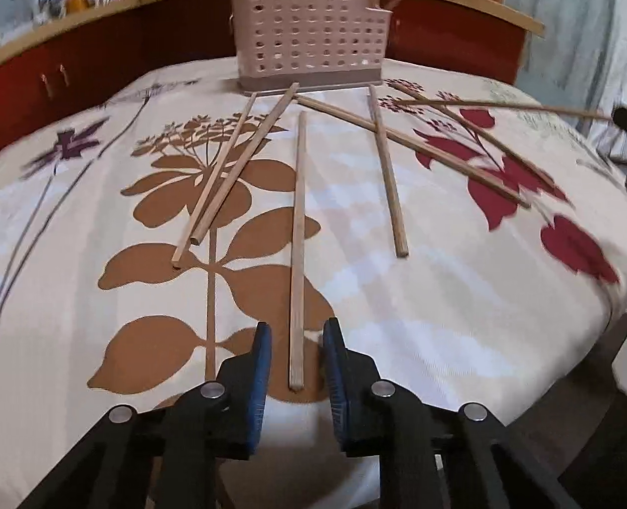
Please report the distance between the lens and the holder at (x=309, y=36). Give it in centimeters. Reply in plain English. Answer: The range from the camera to the holder at (x=309, y=36) is 27.1 cm.
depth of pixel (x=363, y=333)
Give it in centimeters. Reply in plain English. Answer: The camera sees pixel (x=363, y=333) at a depth of 13.4 cm.
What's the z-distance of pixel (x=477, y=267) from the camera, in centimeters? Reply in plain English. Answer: In camera coordinates, pixel (x=477, y=267) has a depth of 16.1 cm.
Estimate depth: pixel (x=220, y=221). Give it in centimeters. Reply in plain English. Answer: Measured from the camera, pixel (x=220, y=221) is 17.6 cm away.
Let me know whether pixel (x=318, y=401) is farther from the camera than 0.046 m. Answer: Yes.
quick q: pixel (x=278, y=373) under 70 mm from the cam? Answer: No.
